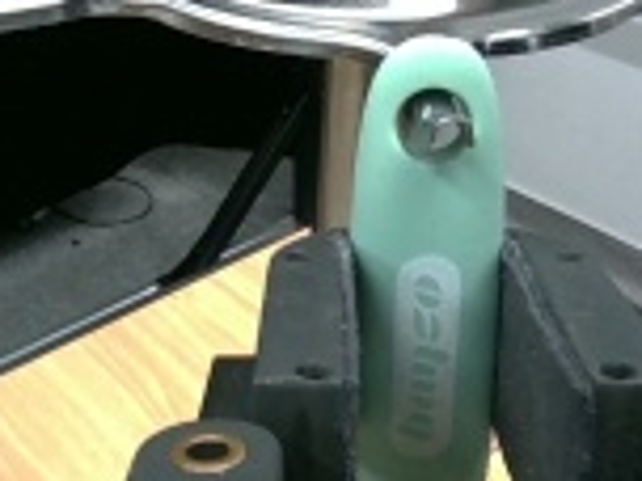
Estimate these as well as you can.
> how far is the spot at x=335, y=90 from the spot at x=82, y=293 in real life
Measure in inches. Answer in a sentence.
The actual distance between the spot at x=82, y=293 and the spot at x=335, y=90 is close to 64.2 in.
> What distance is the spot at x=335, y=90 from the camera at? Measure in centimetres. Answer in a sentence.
Measured from the camera, the spot at x=335, y=90 is 15.4 cm away.
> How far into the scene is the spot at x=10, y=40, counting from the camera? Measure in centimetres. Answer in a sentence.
From the viewpoint of this photo, the spot at x=10, y=40 is 157.0 cm away.
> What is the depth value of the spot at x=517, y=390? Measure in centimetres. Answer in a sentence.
The depth of the spot at x=517, y=390 is 9.4 cm.
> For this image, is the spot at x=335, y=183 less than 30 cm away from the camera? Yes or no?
Yes
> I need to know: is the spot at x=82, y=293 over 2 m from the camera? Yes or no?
No
